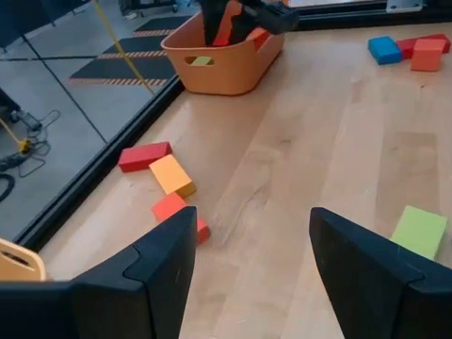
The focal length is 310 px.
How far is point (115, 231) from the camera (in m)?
0.308
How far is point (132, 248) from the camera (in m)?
0.074
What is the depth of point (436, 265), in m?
0.066
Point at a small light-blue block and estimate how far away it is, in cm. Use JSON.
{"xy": [385, 51], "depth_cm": 41.6}
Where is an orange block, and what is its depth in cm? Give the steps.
Pixel: (428, 47)
Opposite edges: (427, 71), (429, 40)
Apparent size = √((429 − 427)² + (71 − 40)²) = 31 px
True size ≈ 3.7 cm
Depth = focal length × true size ÷ apparent size = 310 × 3.7 ÷ 31 = 37.0 cm
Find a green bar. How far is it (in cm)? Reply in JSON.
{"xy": [423, 225], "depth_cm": 22.4}
